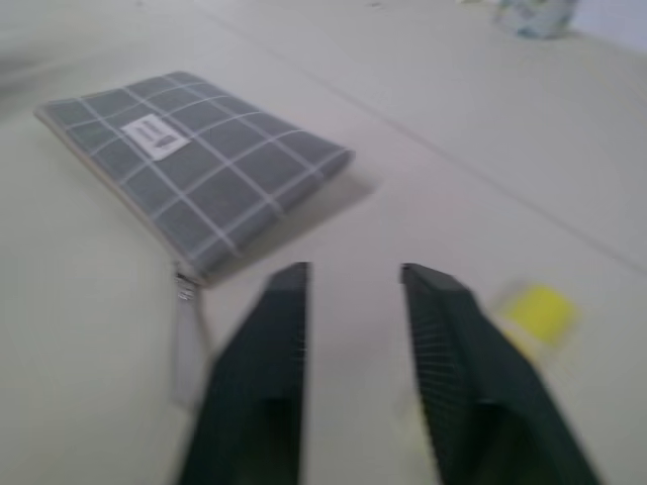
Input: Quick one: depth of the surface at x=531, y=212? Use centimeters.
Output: Seen from the camera, the surface at x=531, y=212 lies at a depth of 26.9 cm.
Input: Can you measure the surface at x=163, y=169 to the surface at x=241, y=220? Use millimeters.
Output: The 3D distance between the surface at x=163, y=169 and the surface at x=241, y=220 comes to 69 mm.
